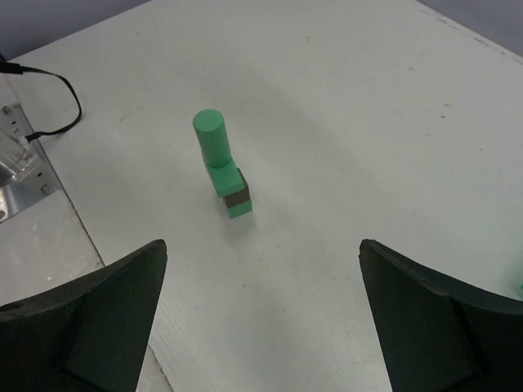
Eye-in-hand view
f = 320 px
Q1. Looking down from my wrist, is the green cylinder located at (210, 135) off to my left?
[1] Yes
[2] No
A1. [1] Yes

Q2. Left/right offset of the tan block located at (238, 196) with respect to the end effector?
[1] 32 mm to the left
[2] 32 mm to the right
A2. [1] 32 mm to the left

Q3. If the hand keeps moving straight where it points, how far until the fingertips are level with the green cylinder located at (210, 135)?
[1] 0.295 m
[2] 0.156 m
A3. [2] 0.156 m

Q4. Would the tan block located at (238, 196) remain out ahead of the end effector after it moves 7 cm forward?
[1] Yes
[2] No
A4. [1] Yes

